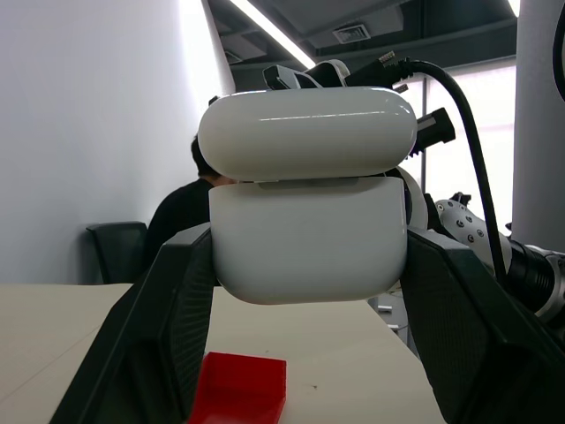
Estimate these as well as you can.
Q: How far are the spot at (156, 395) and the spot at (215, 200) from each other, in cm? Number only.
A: 4.6
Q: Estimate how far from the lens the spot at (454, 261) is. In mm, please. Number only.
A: 71
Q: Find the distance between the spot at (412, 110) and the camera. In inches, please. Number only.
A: 3.2
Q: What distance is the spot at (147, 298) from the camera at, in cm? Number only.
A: 6.5
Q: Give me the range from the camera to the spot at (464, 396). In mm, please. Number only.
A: 67
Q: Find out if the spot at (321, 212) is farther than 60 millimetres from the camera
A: yes
